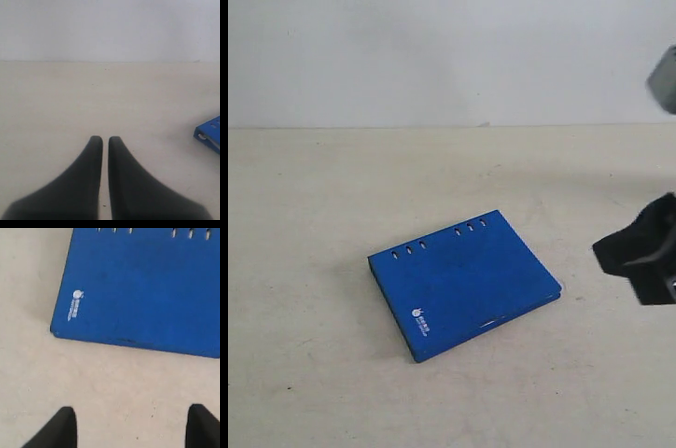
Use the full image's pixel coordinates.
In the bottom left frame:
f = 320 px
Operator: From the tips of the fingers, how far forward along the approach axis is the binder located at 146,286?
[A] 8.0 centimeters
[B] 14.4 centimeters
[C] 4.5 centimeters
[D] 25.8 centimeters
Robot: [D]
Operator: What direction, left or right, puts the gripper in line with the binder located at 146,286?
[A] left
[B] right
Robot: [B]
